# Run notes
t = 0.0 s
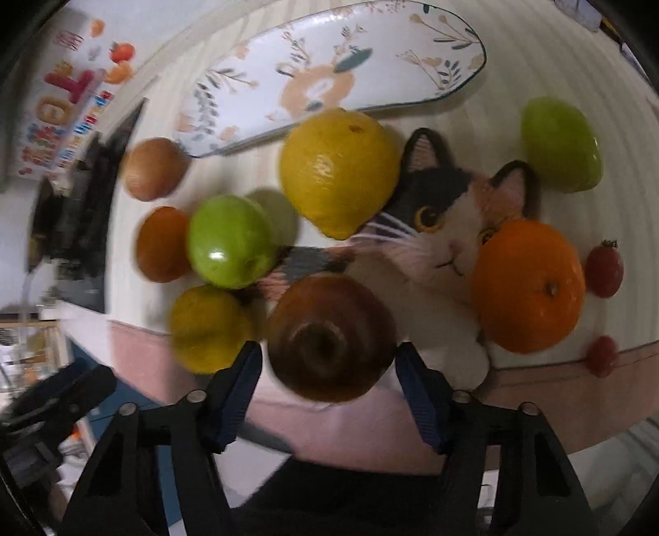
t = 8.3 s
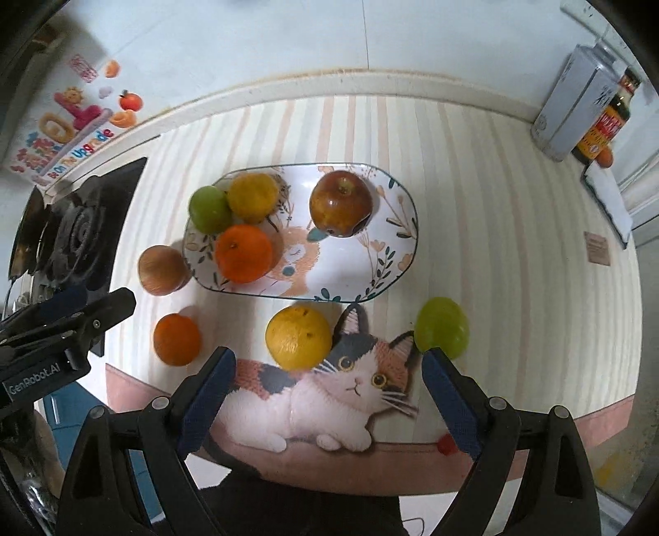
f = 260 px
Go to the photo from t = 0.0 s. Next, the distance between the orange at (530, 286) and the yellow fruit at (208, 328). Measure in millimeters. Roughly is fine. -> 164 mm
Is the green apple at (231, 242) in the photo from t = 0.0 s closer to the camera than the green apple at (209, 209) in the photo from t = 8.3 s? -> yes
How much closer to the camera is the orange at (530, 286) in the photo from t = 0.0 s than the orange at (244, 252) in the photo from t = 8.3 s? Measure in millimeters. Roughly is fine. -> 162 mm
